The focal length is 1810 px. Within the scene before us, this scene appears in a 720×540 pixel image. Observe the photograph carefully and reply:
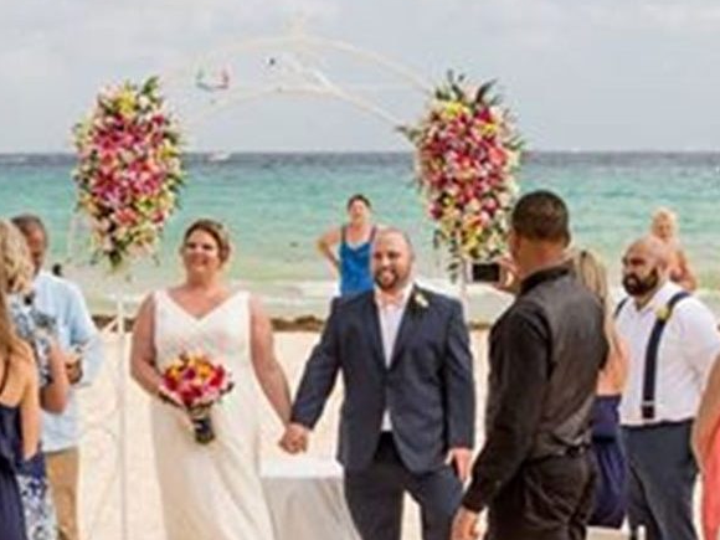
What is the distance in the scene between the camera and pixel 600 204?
53524 mm

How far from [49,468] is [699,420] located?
2.56m

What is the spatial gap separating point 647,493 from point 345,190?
179 ft

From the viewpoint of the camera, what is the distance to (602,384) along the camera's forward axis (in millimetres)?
7118

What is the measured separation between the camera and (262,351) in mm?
7414

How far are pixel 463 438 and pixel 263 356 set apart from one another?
0.97 m

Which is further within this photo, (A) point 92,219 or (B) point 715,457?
(A) point 92,219

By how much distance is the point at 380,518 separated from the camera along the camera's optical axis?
23.0 ft

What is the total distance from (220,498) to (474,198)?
5.58 ft

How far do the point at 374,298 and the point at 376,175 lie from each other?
66.0 meters

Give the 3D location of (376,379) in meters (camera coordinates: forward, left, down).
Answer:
(6.97, -0.06, 0.42)

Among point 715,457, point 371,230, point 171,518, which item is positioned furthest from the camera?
point 371,230

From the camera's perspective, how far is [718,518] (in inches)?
258

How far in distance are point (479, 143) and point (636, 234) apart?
36.3 meters

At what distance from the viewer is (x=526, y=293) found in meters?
5.36

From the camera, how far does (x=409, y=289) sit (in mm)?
7011

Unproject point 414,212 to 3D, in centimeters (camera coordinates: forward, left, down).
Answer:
(4576, -136, -144)

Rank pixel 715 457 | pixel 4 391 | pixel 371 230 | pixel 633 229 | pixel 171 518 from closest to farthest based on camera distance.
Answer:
pixel 4 391 → pixel 715 457 → pixel 171 518 → pixel 371 230 → pixel 633 229

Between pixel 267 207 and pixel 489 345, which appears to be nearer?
pixel 489 345

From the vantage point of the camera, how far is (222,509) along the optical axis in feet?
24.4

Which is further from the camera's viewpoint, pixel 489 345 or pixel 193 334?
pixel 193 334

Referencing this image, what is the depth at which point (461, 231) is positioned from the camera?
7891 mm

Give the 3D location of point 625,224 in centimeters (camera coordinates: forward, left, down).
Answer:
(4648, -675, -117)
